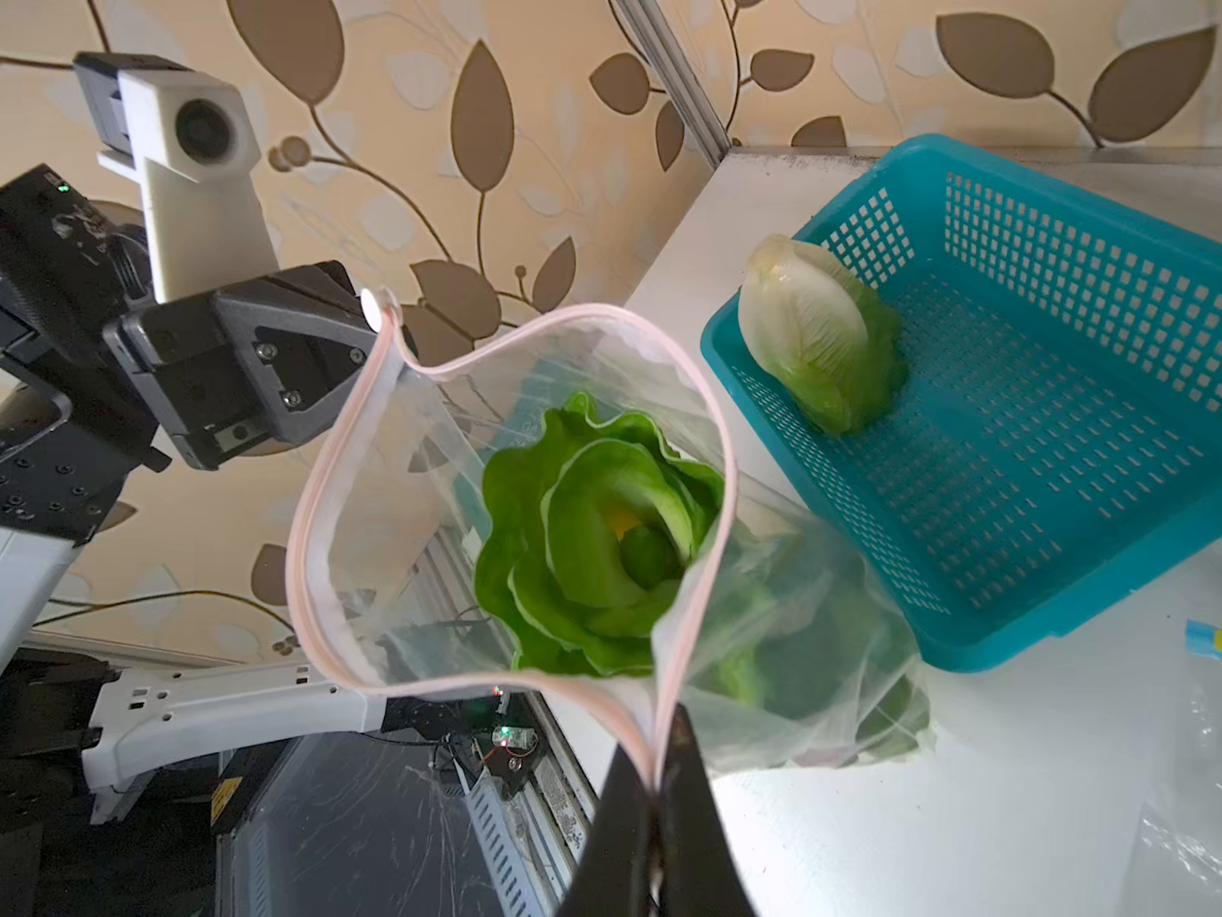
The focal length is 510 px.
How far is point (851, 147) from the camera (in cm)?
64.7
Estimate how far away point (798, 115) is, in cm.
67.6
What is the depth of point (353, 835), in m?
0.652
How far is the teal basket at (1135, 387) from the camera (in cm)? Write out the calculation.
True span ≈ 36.5 cm
Edge pixels: (894, 150), (1198, 549)
Span in the image = √((1198 − 894)² + (549 − 150)²) = 502 px
Depth = focal length × true span ÷ span in the image = 510 × 36.5 ÷ 502 = 37.1 cm
